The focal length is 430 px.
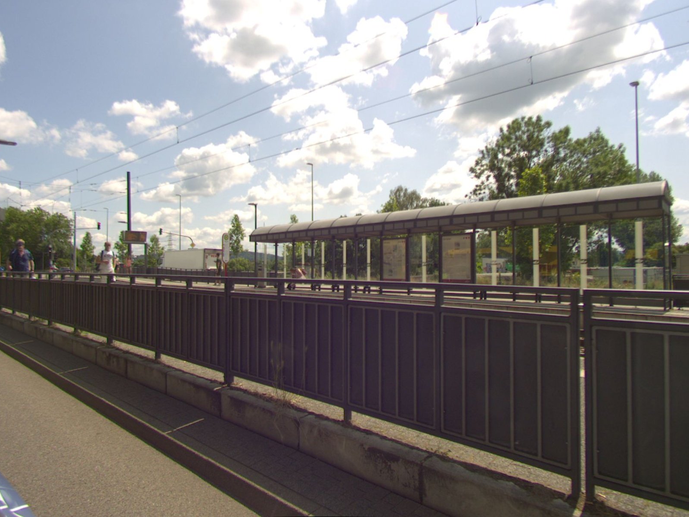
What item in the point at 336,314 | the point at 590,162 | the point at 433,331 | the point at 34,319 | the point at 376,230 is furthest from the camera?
the point at 590,162

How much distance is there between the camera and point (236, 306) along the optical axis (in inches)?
695

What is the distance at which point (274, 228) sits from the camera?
20962mm

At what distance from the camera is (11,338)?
25.2 ft

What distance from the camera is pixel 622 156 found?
41.3 m

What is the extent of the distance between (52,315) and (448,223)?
11320mm

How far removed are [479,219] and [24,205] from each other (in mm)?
30594

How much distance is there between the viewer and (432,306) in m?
13.1

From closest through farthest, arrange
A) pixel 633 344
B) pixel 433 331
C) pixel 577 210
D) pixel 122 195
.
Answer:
1. pixel 633 344
2. pixel 433 331
3. pixel 577 210
4. pixel 122 195

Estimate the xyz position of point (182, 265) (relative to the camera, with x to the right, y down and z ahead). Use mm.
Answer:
(-18903, 821, 49232)

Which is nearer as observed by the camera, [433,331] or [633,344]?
[633,344]

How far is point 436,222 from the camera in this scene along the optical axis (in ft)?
48.3

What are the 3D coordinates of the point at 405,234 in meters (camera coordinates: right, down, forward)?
(2.47, -0.96, 17.46)

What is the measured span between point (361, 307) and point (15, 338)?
9.80 metres

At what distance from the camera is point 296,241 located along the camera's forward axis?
796 inches

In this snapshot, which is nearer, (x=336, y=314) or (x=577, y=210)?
(x=577, y=210)

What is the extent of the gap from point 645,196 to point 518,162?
1349 inches

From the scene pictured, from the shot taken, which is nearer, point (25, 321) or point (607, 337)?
point (25, 321)

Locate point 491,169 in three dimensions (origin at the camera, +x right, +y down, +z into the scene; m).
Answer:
(15.27, -9.00, 45.35)

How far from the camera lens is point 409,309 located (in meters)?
13.6

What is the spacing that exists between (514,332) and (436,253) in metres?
6.43

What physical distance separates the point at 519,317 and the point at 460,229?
17.2 feet

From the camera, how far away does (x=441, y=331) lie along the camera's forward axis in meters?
10.3
